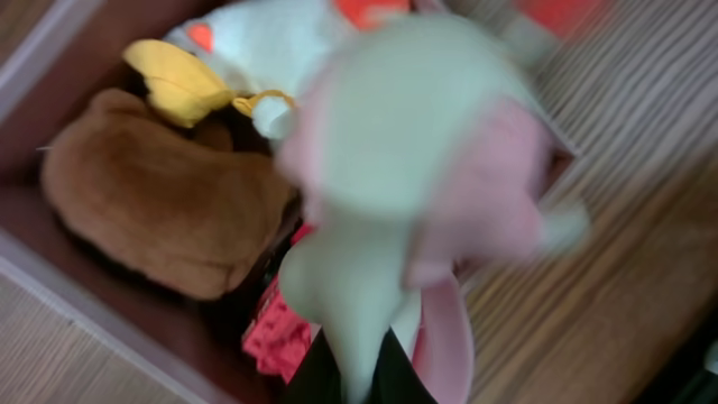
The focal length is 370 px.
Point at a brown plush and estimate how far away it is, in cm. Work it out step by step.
Pixel: (173, 202)
Edge pixels: (127, 267), (185, 140)
Size in the image = sqrt((185 - 127)^2 + (267 - 140)^2) = 140 px
Real size ≈ 6.0 cm
Depth = focal length * real size / size in the image = 370 * 6.0 / 140 = 15.9 cm
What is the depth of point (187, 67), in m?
0.170
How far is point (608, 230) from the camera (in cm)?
26.3
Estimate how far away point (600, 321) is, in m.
0.273
